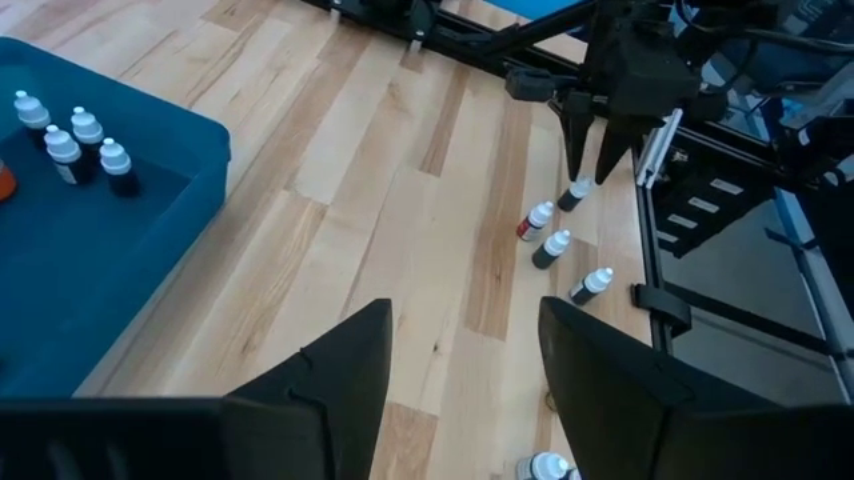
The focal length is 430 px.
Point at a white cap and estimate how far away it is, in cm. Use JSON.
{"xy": [87, 128], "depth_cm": 31.5}
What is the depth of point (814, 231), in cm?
206.9
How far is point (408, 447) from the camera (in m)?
0.292
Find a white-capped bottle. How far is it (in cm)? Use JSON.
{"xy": [529, 228], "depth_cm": 41.2}
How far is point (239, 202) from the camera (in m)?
0.362
